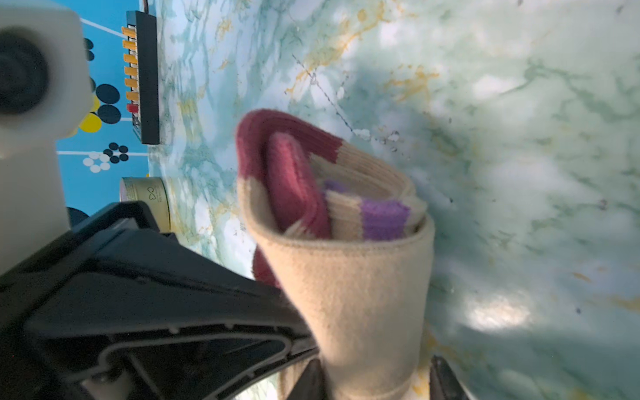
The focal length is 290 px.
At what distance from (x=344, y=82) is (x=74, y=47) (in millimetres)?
84

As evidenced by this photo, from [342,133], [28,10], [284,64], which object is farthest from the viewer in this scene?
[284,64]

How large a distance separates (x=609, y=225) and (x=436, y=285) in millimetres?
52

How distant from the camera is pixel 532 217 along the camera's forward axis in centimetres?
7.0

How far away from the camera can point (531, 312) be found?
7.1 centimetres

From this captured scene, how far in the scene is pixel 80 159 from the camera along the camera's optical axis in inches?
21.81

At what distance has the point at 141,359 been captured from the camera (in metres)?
0.11

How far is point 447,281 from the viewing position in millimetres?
92

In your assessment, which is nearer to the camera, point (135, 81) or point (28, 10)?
point (28, 10)

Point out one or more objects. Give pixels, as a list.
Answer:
- socks (358,288)

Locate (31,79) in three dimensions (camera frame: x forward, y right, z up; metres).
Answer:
(0.086, -0.068, 0.027)

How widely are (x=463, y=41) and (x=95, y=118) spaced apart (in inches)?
24.16

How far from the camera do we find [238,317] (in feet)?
0.33

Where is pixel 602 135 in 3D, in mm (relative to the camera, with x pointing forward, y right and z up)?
(57, 65, 14)

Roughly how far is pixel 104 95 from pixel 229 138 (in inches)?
16.60

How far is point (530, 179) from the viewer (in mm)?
70

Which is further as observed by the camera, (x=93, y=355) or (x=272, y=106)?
(x=272, y=106)

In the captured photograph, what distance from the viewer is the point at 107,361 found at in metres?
0.10
